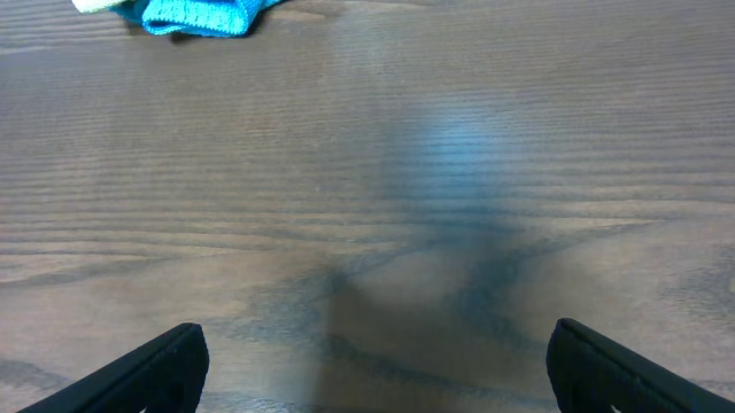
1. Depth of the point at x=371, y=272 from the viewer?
0.190 metres
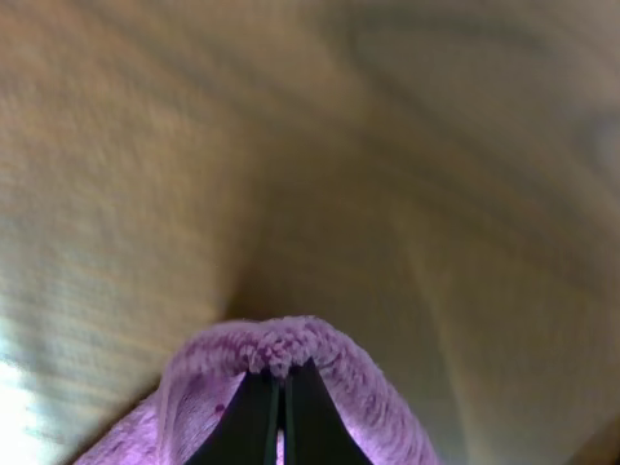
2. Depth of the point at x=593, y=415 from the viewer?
0.221 metres
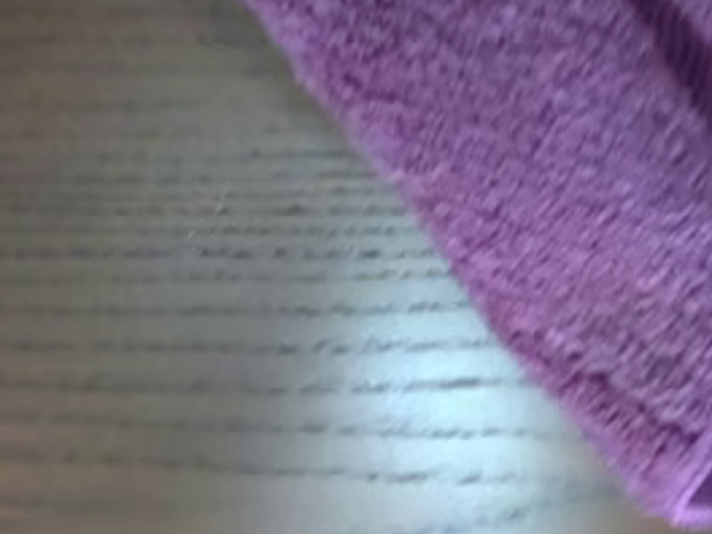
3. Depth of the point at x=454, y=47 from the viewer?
0.122 metres
